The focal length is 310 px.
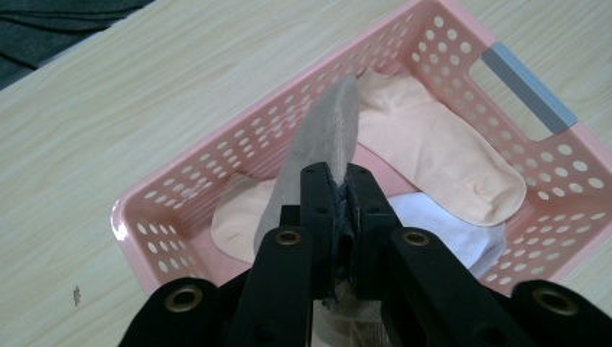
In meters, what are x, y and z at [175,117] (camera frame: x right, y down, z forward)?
(-0.128, -0.055, 0.306)

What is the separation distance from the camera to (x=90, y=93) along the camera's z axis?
311 millimetres

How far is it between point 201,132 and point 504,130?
270 millimetres

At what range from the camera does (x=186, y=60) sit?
32.0cm

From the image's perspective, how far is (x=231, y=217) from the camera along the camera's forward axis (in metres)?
0.274

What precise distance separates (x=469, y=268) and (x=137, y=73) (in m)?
0.355

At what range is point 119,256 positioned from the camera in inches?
10.88

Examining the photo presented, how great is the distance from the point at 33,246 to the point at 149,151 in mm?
129

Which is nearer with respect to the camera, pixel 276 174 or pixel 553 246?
pixel 553 246

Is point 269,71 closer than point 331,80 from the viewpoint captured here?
No

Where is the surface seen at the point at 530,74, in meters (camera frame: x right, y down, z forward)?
(0.163, -0.072, 0.225)

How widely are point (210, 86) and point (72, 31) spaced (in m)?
1.072

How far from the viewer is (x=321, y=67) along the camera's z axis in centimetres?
22.9

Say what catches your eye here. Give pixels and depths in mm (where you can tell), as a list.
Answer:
- grey-brown sock (328, 138)
- peach sock (439, 149): 291 mm
- white cloth (451, 233): 256 mm

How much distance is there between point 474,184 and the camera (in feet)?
0.926

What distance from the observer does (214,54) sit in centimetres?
32.2

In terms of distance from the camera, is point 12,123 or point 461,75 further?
point 12,123

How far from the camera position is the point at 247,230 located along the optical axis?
0.899 ft
